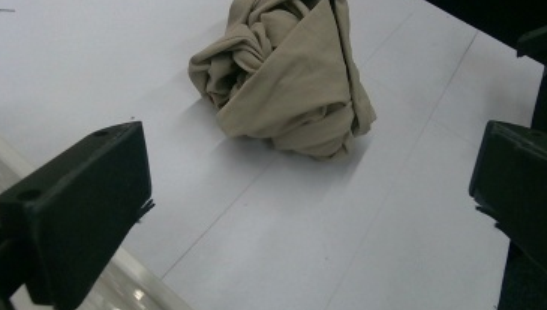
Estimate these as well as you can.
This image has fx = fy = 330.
(1) How distant is the spot at pixel (438, 128) from the spot at pixel (339, 220)? Use cm.
Solution: 17.1
(2) Where in the image do you see the cloth, and how far from the camera (in cm)?
Solution: (289, 72), 21.5 cm
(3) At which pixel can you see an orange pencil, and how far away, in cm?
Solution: can't see any orange pencil
